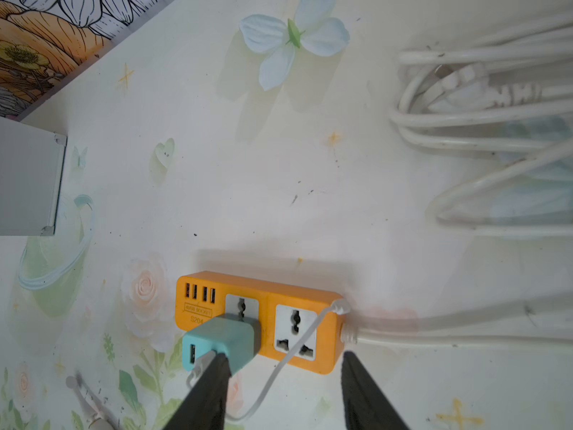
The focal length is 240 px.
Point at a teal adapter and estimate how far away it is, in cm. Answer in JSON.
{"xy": [229, 335], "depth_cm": 16.8}
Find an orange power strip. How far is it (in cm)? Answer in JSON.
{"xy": [203, 288], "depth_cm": 22.5}
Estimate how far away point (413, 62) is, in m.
0.161
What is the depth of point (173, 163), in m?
0.292
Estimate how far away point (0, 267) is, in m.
0.500
